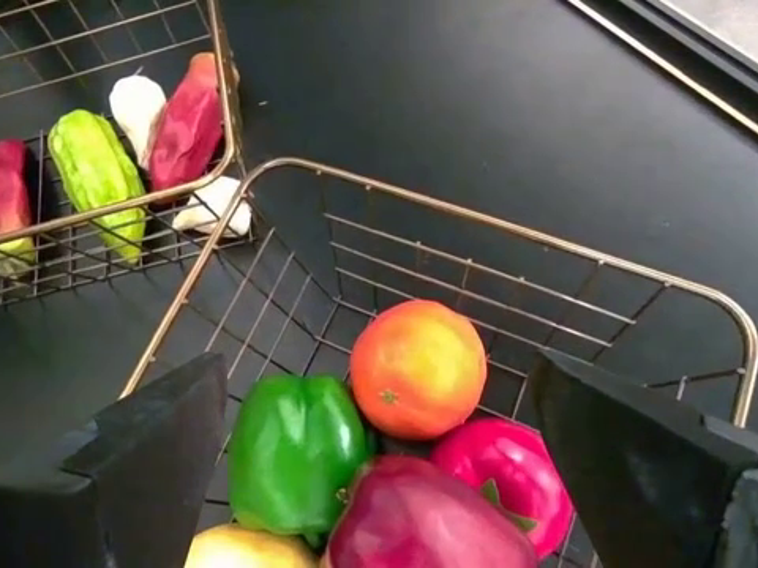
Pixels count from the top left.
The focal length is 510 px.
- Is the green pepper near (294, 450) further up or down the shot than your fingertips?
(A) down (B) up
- A
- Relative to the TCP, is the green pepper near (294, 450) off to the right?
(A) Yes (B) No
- B
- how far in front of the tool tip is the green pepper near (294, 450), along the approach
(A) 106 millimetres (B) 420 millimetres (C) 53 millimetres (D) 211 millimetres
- A
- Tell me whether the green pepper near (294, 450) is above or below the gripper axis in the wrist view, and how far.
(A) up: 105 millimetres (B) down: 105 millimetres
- B
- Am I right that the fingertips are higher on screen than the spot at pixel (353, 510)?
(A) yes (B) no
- A
